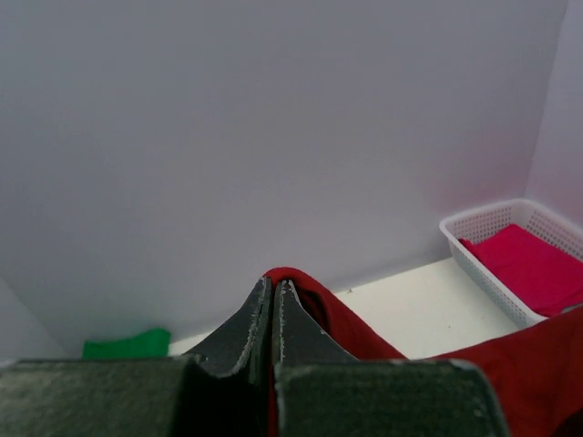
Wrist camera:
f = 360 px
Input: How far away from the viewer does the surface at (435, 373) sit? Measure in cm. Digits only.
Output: 3.3
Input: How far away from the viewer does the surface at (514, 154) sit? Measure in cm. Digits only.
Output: 83.4
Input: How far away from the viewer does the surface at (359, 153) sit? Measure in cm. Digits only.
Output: 72.8
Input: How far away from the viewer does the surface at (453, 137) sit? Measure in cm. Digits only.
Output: 76.4
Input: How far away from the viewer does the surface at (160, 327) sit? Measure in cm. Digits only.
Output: 84.8
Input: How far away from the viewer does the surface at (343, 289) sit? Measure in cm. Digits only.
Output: 91.1
